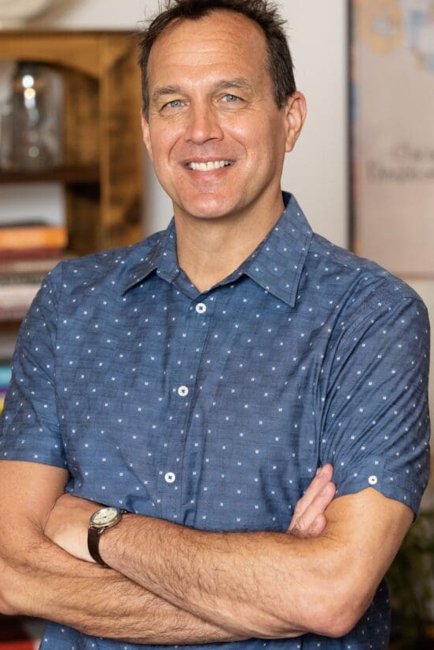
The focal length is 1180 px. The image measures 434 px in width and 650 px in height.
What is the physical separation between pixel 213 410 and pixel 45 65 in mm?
1544

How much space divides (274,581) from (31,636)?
162 centimetres

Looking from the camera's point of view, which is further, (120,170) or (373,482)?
(120,170)

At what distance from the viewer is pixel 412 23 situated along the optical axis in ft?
9.86

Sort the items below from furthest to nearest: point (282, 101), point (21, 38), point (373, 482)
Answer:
point (21, 38) > point (282, 101) > point (373, 482)

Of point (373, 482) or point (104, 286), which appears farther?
point (104, 286)

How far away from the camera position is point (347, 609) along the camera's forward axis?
4.62 feet

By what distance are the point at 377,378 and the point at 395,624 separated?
1.62 metres

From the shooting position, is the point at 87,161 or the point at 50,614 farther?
the point at 87,161

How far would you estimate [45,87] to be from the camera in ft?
9.29

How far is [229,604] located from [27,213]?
1865 millimetres

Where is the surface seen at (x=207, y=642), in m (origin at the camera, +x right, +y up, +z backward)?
(-0.01, -0.40, -1.49)

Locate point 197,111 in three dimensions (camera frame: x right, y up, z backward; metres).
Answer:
(-0.03, 0.30, -1.63)

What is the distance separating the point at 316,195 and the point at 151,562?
173 centimetres

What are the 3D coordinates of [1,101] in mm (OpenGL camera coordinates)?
(-553, 573, -3019)

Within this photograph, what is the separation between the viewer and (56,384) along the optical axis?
1683 mm

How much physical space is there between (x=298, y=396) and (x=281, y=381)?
0.03 metres

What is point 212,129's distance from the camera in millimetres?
1625

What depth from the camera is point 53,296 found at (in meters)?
1.76

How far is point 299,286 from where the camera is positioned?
161cm

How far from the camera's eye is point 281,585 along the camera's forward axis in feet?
4.63

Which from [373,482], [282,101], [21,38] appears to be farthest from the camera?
[21,38]

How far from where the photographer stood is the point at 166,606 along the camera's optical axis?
1.48 m
